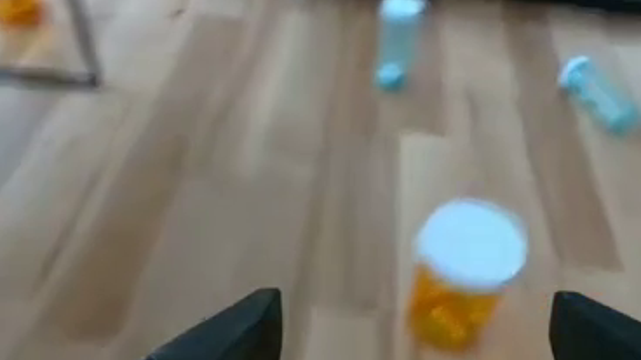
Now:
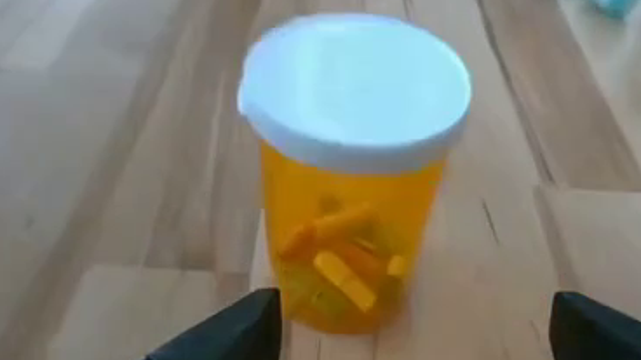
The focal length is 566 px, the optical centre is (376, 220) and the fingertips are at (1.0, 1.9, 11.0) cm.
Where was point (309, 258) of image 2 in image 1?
[430, 309]
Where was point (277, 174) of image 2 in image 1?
[425, 275]
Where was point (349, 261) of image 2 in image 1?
[451, 312]
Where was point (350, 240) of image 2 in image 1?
[454, 302]
